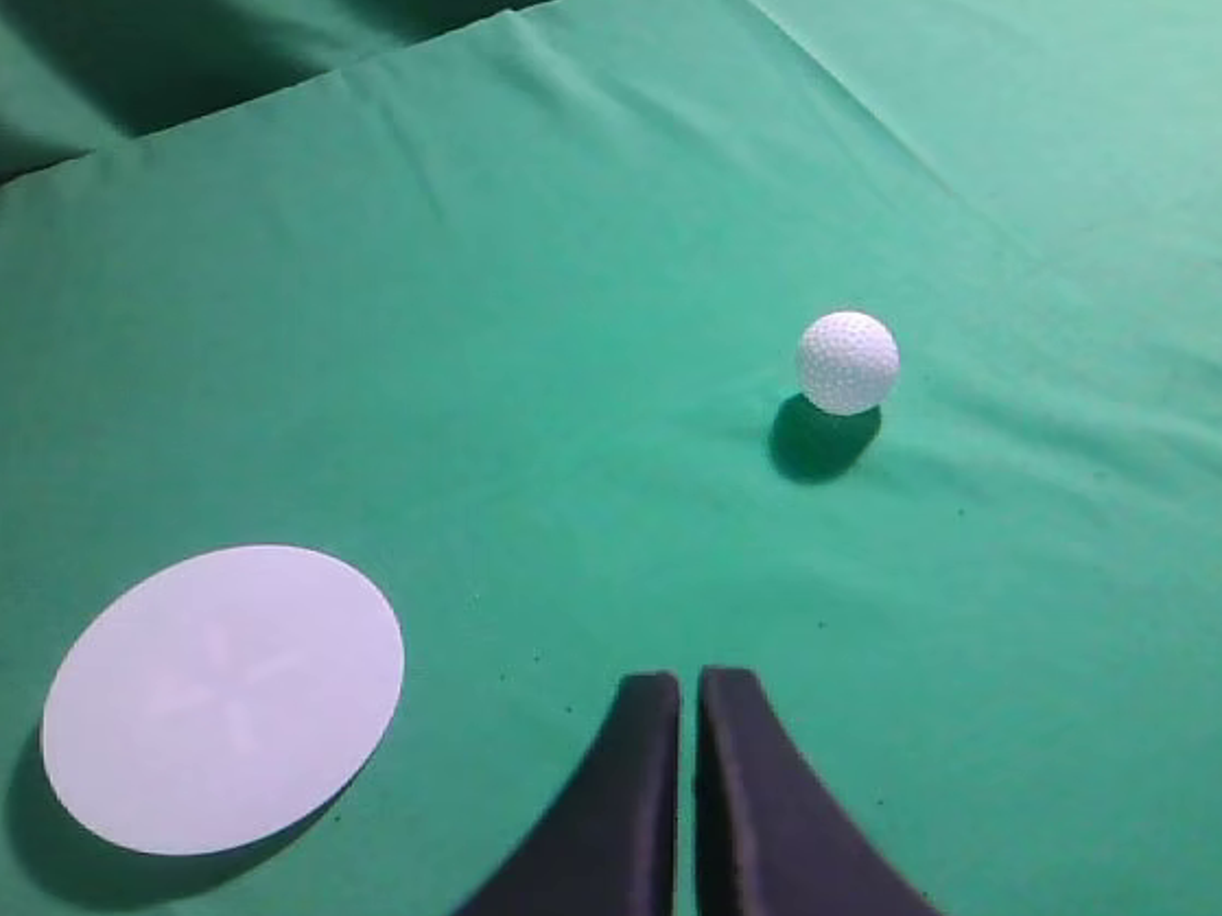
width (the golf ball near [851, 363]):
1.5 inches.
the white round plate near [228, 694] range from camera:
14.8 inches.
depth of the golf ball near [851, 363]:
15.8 inches.
